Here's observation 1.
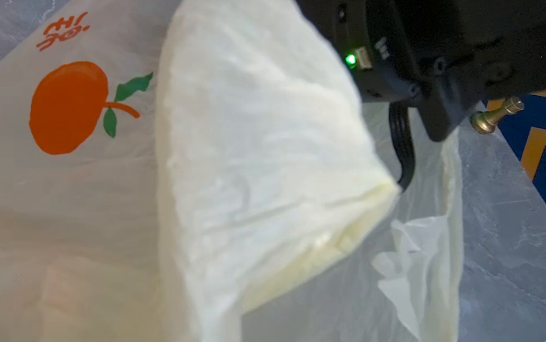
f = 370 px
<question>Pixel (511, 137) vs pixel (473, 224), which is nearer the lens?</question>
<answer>pixel (473, 224)</answer>
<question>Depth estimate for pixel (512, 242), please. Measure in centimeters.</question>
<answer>50.5 cm</answer>
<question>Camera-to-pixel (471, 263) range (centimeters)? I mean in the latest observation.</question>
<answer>45.6 cm</answer>
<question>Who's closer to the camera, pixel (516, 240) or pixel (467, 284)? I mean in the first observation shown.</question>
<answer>pixel (467, 284)</answer>
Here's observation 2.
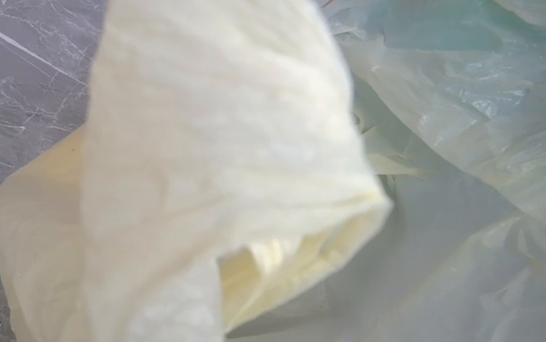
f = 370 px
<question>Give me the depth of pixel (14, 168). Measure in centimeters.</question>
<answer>26.4 cm</answer>
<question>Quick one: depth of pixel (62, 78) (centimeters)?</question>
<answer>31.5 cm</answer>
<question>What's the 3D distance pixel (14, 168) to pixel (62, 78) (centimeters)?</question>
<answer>9.5 cm</answer>
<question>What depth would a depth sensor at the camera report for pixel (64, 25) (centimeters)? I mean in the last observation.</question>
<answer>34.1 cm</answer>
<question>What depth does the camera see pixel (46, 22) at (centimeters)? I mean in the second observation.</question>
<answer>33.5 cm</answer>
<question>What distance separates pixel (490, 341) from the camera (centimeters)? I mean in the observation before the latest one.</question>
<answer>42.2 cm</answer>
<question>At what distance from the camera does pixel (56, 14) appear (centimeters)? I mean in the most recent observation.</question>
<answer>34.3 cm</answer>
